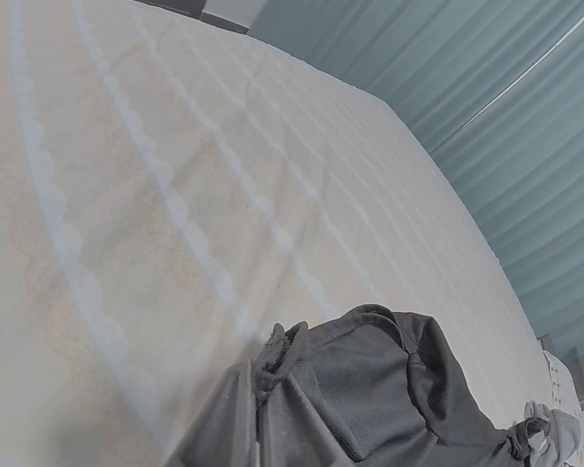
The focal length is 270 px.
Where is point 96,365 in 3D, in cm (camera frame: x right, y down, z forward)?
(-9.1, 6.4, 10.1)

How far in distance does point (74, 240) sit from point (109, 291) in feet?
0.116

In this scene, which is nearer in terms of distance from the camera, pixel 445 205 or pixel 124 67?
pixel 124 67

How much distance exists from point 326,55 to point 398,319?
184.4 centimetres

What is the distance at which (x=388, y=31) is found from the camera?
4.391ft

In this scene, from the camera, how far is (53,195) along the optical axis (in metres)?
0.121

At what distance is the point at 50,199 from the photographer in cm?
11.9

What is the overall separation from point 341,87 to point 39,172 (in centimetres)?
81.7

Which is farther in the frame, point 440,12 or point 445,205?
point 440,12

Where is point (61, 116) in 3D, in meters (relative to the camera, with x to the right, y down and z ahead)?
(-0.163, -0.085, 0.144)

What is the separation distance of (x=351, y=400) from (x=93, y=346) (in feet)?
0.559

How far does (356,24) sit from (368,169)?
1550 millimetres

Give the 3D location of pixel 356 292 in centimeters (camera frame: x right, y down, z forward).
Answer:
(6.2, 5.6, 25.7)

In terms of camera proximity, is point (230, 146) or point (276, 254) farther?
point (230, 146)

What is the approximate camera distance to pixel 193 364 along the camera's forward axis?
0.133 m

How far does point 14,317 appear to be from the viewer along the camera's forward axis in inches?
3.33

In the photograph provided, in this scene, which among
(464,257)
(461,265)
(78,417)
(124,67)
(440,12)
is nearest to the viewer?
(78,417)

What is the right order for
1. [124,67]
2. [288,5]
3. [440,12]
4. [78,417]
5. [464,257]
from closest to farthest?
[78,417] < [124,67] < [464,257] < [440,12] < [288,5]

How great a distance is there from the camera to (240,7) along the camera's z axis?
1625 millimetres

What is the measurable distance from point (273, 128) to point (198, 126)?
11.3 cm

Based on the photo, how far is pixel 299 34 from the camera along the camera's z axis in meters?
1.654

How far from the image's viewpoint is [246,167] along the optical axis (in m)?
0.247

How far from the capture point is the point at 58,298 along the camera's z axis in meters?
0.103
